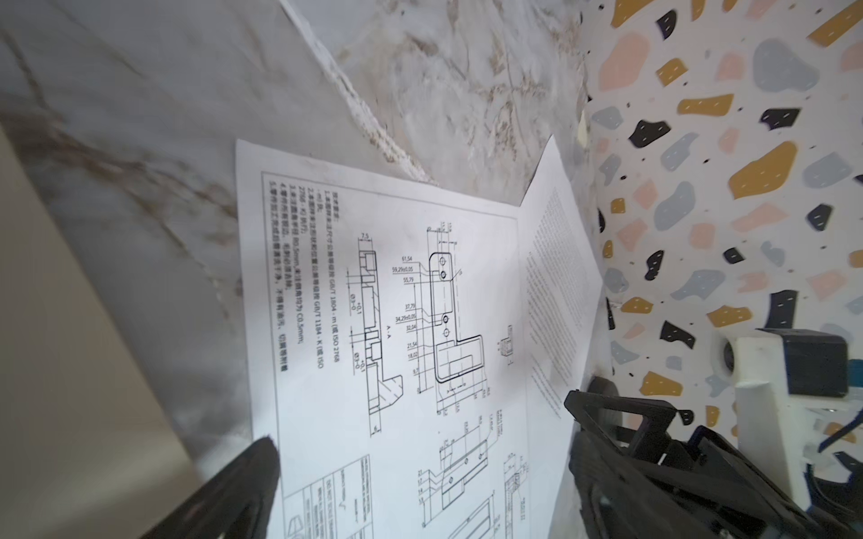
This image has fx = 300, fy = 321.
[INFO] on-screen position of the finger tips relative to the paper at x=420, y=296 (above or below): below
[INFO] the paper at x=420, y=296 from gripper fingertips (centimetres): 9
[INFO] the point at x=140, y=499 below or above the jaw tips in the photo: below
